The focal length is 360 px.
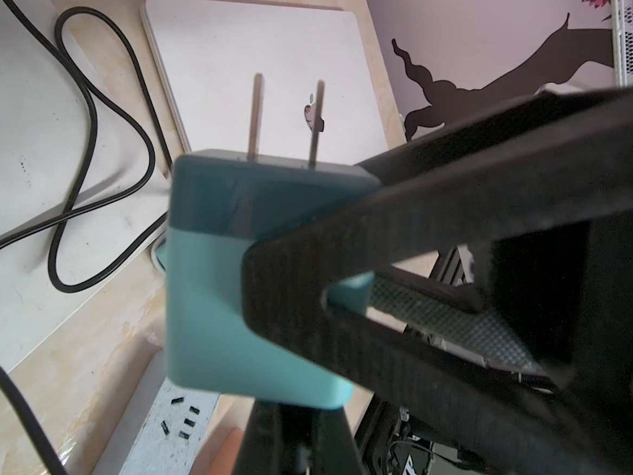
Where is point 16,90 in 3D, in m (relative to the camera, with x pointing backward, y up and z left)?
(-0.163, 0.068, 0.149)

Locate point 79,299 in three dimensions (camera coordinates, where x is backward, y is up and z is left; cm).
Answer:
(-18.5, -3.0, 12.5)

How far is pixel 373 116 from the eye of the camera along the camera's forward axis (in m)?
0.470

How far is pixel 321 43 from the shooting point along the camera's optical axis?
1.270 feet

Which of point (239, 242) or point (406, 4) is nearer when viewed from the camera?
point (239, 242)

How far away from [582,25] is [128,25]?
0.567m

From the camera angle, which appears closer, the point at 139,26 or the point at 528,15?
the point at 139,26

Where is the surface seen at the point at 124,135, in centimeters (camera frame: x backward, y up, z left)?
(-20.8, 5.9, 11.7)

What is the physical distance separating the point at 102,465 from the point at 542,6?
0.665 m

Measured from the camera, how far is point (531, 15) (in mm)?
507

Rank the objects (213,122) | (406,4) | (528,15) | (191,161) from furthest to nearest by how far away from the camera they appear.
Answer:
1. (406,4)
2. (528,15)
3. (213,122)
4. (191,161)

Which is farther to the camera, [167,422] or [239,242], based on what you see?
[167,422]

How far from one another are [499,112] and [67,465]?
0.248 m

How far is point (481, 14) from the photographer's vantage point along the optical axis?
20.94 inches

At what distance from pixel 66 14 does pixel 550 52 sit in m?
0.595

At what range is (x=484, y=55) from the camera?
1.828 feet

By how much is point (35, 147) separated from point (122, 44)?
0.293ft

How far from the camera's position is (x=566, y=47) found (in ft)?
1.667

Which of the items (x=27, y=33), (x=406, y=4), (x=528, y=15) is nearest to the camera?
(x=27, y=33)

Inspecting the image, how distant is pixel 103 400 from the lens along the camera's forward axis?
20.8cm

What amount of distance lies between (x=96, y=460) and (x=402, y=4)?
0.650 m

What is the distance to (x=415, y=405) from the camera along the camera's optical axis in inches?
2.73

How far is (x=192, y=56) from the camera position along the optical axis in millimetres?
251
